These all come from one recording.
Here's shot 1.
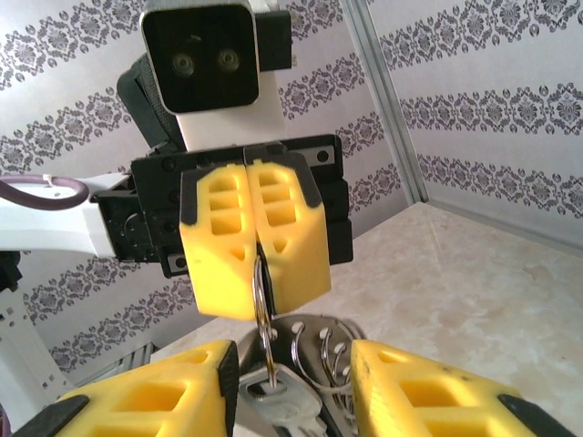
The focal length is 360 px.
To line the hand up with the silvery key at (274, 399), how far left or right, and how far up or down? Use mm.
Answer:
5 millimeters left and 14 millimeters down, roughly.
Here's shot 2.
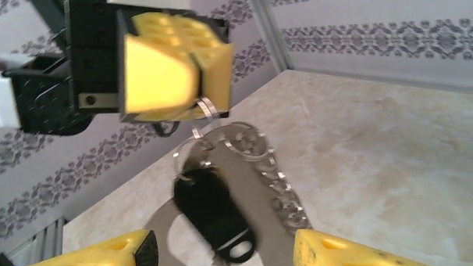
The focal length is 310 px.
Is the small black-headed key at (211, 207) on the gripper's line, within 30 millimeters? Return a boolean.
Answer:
True
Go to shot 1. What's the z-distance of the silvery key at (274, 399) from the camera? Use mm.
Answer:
Maybe 98 millimeters.
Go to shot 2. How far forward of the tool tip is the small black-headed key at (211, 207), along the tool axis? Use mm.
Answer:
Roughly 34 millimeters ahead of the tips.
